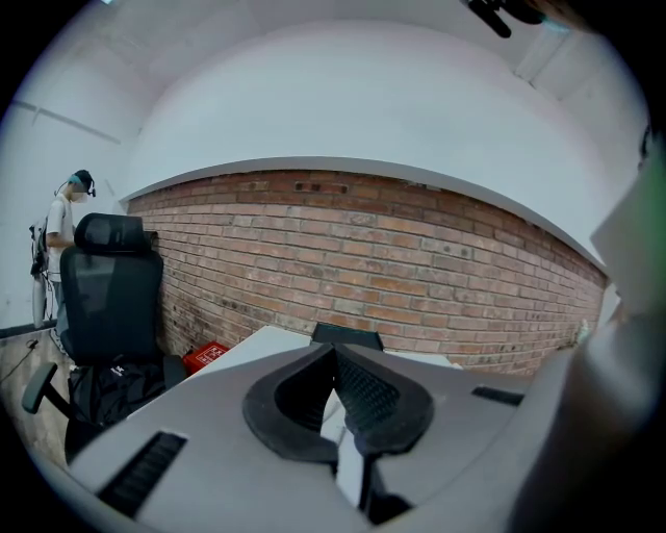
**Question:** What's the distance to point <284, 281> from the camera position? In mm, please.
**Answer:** 647 millimetres

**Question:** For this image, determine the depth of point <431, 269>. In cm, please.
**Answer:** 55.8 centimetres

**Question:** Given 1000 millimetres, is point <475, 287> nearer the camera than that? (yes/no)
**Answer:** yes

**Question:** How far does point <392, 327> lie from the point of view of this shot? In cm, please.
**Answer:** 58.4 centimetres

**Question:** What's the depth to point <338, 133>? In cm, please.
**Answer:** 45.8 centimetres

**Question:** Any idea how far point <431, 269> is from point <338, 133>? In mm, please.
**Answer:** 611 millimetres

